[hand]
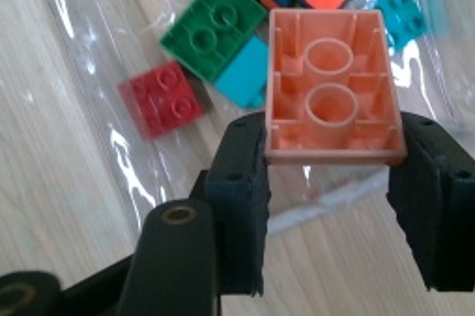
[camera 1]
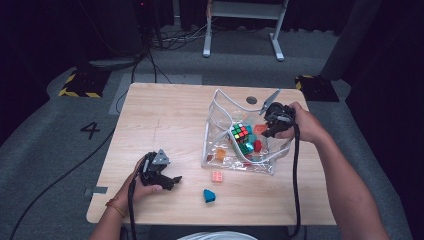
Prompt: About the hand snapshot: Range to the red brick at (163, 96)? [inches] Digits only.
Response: 8.0

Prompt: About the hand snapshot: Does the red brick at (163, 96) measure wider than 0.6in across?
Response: Yes.

